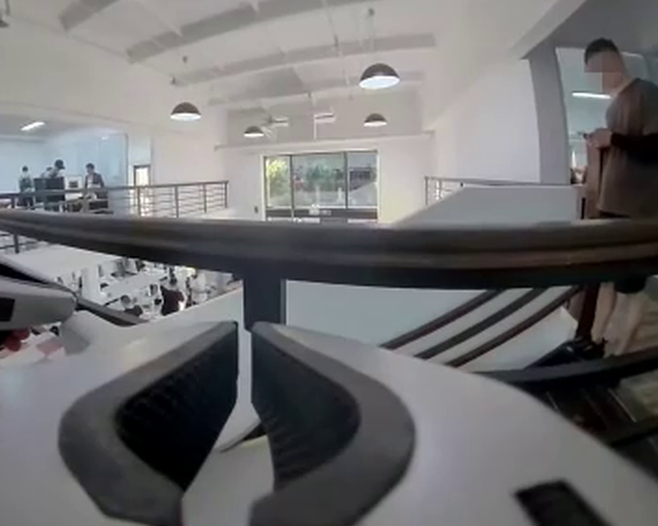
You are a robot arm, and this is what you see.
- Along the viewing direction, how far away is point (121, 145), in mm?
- 4178 millimeters
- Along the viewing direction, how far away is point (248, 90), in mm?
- 5098 millimeters
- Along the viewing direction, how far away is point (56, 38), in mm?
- 2036 millimeters
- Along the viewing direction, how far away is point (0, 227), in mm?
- 509 millimeters
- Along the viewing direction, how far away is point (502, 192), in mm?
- 1714 millimeters
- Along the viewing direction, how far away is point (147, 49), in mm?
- 3237 millimeters
